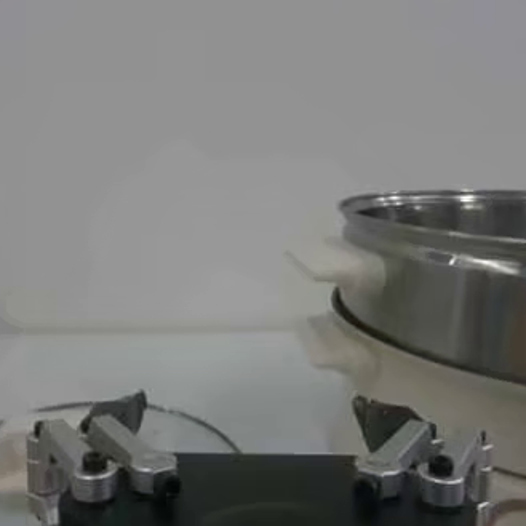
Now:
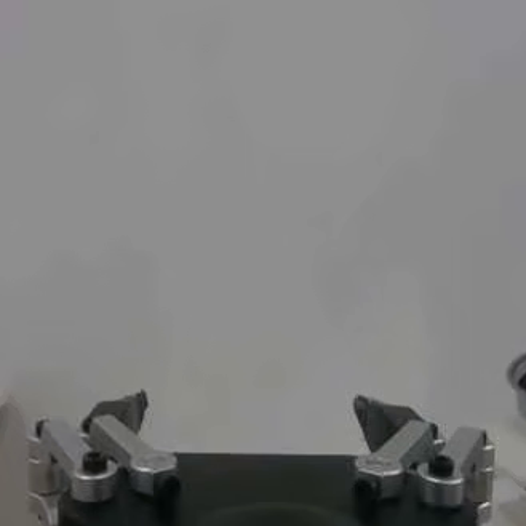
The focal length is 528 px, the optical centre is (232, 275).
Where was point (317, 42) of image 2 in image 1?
out of view
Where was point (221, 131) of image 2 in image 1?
out of view
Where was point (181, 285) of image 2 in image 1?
[56, 98]
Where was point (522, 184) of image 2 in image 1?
[412, 55]
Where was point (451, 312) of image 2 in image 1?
[322, 171]
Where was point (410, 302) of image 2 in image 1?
[285, 155]
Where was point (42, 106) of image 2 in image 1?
out of view
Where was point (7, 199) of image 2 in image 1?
out of view
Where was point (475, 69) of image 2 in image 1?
out of view
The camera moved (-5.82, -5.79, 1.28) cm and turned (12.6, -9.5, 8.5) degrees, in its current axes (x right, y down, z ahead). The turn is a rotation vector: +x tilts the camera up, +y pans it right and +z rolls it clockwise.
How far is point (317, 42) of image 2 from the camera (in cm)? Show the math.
Same point in image 1: out of view, so can't triangulate
Estimated depth ~ 67.0 cm
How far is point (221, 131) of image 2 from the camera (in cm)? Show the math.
Same point in image 1: out of view, so can't triangulate
Estimated depth ~ 68.8 cm
